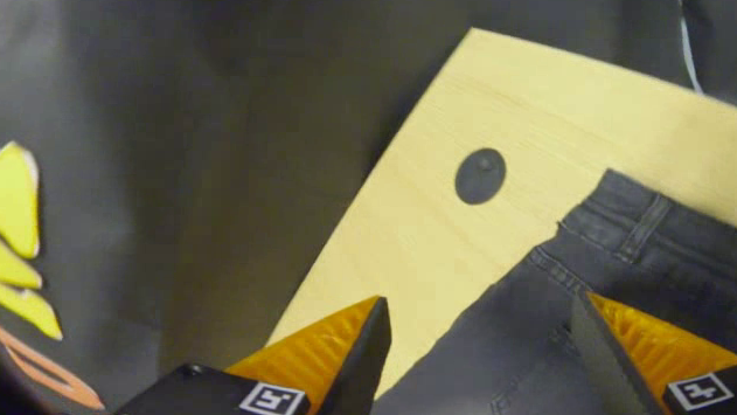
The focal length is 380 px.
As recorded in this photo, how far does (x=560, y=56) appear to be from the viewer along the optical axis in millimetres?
283

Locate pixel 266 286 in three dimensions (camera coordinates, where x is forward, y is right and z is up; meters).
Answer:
(0.483, -0.140, -0.122)

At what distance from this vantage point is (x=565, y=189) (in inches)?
9.95

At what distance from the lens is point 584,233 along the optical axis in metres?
0.23

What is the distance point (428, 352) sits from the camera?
31.8 centimetres

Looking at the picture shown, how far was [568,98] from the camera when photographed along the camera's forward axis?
0.880 ft

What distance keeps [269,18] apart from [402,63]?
0.515 feet

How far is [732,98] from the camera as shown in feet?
1.76

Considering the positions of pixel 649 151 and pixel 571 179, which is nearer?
pixel 649 151

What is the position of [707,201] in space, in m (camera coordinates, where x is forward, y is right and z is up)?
(0.165, 0.208, -0.006)

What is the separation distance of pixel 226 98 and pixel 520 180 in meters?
0.27

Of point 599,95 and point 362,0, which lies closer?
point 599,95

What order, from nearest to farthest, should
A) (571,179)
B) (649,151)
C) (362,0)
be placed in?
(649,151), (571,179), (362,0)

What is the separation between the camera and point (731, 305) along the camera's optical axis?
136 mm

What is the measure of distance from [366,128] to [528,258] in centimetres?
24.1

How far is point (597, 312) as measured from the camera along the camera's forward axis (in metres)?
0.12

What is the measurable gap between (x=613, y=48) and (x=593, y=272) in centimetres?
42.1
